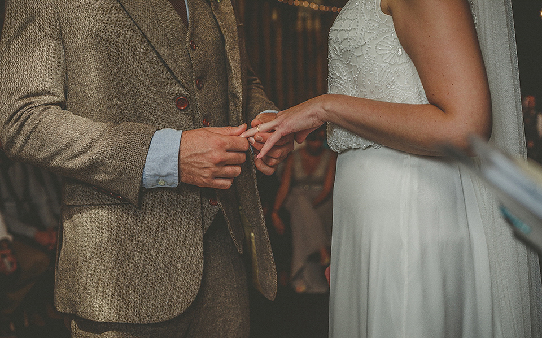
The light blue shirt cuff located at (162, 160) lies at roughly 84.9 cm from the camera.
